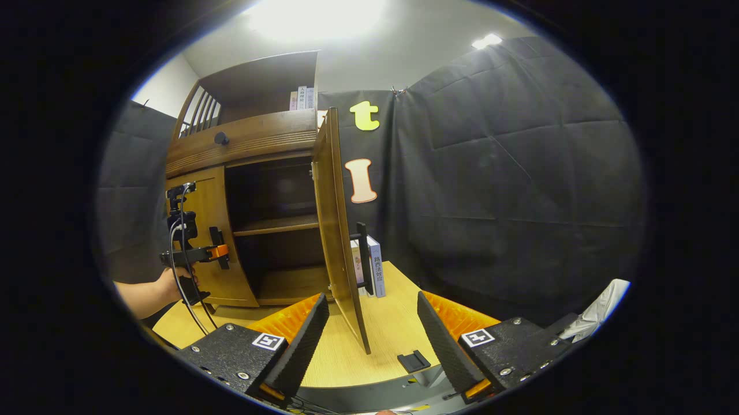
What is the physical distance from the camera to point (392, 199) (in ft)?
3.998

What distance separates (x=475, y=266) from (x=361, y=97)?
1.462 metres

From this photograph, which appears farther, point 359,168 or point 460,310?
point 359,168

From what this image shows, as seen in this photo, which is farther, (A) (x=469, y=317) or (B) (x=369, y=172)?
(B) (x=369, y=172)

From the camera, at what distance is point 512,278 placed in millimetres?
446

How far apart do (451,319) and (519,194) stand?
55.4 cm

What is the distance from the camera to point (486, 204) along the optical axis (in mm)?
571

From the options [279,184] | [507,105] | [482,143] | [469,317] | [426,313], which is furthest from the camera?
[279,184]

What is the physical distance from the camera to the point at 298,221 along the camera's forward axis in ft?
1.898

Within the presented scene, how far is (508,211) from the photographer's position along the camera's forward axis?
484 millimetres

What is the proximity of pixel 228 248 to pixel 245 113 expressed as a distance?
763 millimetres

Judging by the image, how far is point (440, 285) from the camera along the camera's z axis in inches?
30.22

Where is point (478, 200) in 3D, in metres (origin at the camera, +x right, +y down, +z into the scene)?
(0.397, -0.047, 0.605)

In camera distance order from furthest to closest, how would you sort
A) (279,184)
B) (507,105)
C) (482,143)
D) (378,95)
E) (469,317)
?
(378,95), (279,184), (482,143), (507,105), (469,317)

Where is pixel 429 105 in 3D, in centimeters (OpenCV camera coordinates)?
(31.8, -66.2, 82.5)

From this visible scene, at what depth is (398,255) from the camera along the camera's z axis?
1.148 m

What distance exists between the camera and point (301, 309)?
0.375 feet

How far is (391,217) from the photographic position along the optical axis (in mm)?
1231

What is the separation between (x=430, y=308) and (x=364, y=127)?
132.1cm

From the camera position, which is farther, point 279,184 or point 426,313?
point 279,184

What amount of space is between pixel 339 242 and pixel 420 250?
772 millimetres

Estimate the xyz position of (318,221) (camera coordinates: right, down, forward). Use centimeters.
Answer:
(-15.0, 3.1, 51.2)

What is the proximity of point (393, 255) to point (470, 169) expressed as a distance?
0.806m
